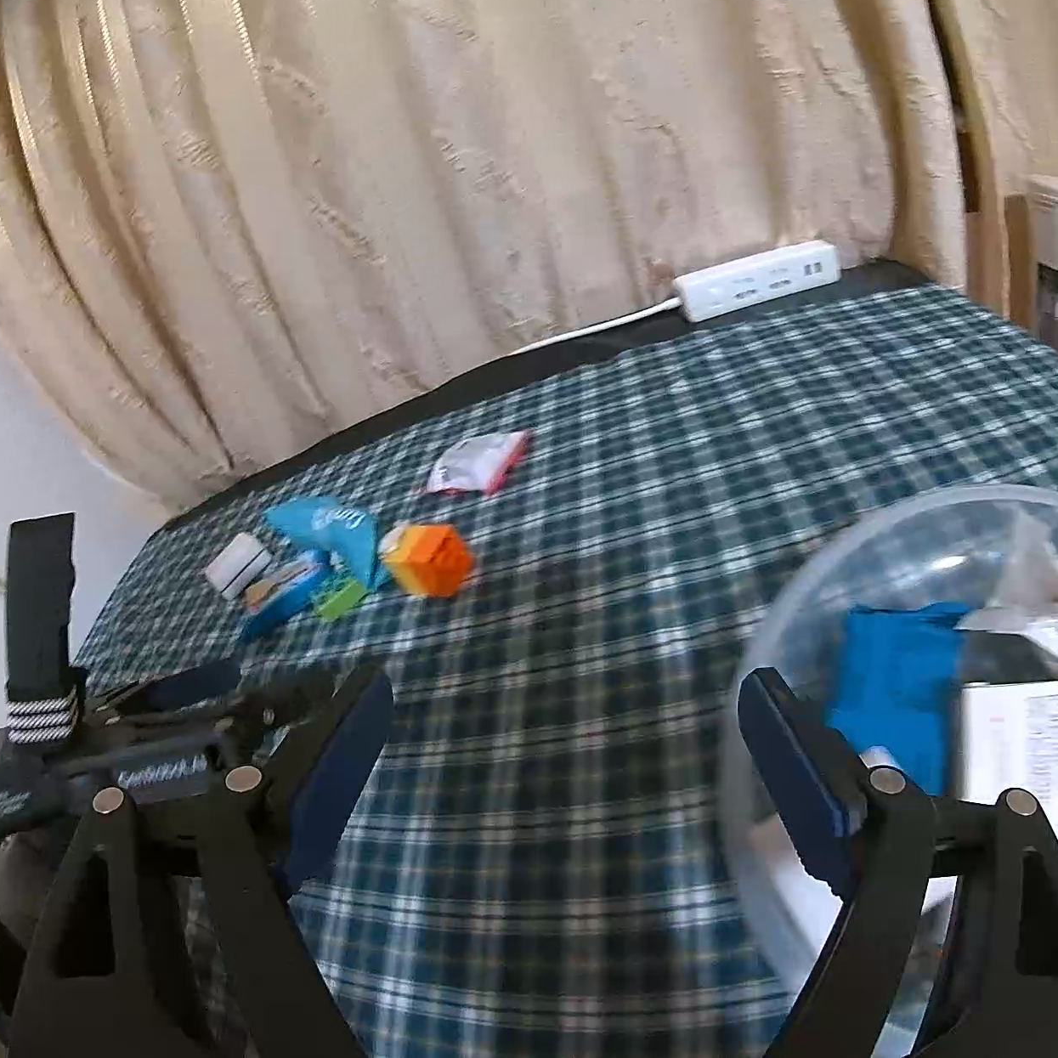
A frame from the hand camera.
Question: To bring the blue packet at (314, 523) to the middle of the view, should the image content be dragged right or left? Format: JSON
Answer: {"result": "right"}

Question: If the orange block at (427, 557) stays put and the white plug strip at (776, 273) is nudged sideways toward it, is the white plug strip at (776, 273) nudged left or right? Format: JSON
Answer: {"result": "left"}

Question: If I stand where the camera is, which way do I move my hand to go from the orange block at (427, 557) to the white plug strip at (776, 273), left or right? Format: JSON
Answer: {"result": "right"}

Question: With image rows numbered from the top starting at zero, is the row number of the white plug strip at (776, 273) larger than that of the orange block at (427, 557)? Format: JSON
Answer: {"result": "no"}

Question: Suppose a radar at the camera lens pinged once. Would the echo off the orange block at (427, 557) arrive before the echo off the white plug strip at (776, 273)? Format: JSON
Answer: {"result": "yes"}

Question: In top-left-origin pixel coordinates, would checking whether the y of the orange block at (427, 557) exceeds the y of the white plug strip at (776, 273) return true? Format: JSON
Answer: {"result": "yes"}

